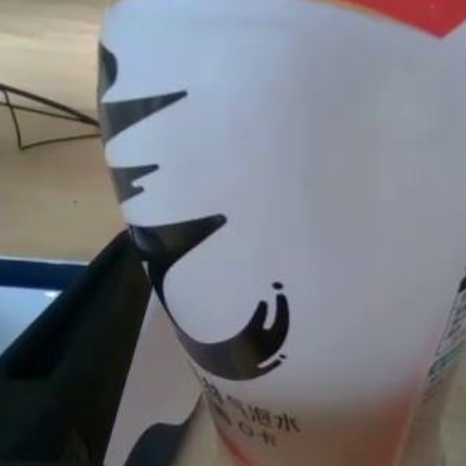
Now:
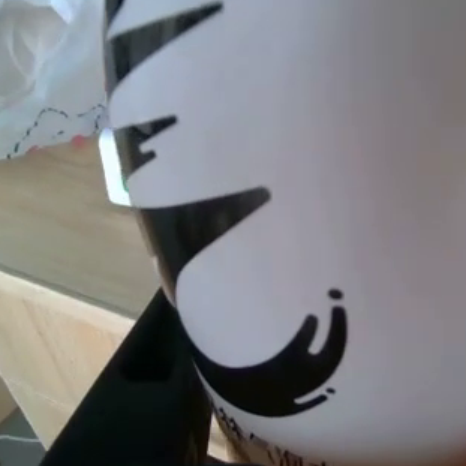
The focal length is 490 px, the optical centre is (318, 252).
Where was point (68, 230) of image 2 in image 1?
out of view
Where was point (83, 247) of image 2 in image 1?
out of view
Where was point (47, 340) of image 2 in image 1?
out of view
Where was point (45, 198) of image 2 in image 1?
out of view
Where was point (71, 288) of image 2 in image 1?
out of view
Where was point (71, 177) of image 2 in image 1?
out of view
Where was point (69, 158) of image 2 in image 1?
out of view
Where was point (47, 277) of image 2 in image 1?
out of view
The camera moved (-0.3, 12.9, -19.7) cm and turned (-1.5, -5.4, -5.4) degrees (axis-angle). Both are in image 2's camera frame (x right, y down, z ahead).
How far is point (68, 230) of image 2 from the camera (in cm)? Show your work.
Match in image 1: out of view, so can't triangulate
Estimated depth ~ 33.3 cm
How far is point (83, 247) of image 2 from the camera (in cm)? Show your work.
Match in image 1: out of view, so can't triangulate
Estimated depth ~ 31.6 cm
